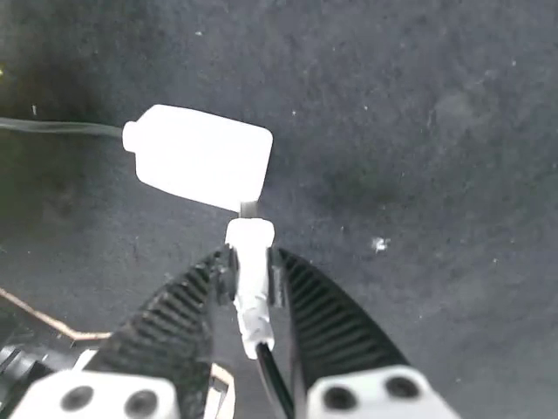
**The white plug at [251, 233] — depth in mm? Just the number.**
126

**Judging from the image, how far is the white plug at [251, 233] from the white socket block at [202, 158] in mm? Just the number.**
34

**How far are pixel [16, 110] and pixel [227, 279] from each other in mm? Just the number.**
118

**Find the depth of the white socket block at [202, 158]. Answer in mm. Just the number.**
139

**Where along the depth axis is pixel [207, 333], counting from the camera in mm? Just the number.**
90

